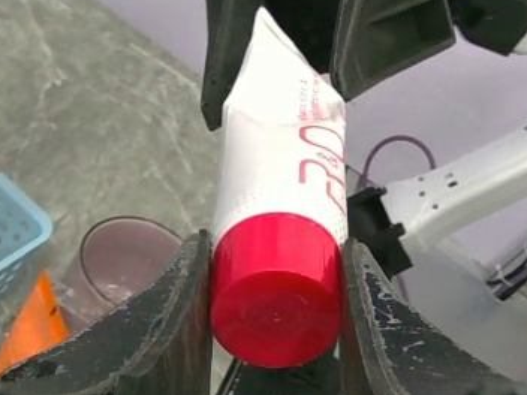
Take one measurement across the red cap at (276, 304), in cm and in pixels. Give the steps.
True span: about 3.1 cm
Opposite edges: (276, 214), (276, 367)
Span in pixels = 367 - 214 = 153 px
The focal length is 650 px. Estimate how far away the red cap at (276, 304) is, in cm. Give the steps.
Depth = focal length * true span / span in pixels = 650 * 3.1 / 153 = 13.2 cm
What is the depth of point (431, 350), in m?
0.08
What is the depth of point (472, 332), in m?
0.83
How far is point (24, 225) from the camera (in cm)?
47.9
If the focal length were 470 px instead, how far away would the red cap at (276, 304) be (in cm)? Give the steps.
Depth = focal length * true span / span in pixels = 470 * 3.1 / 153 = 9.5 cm
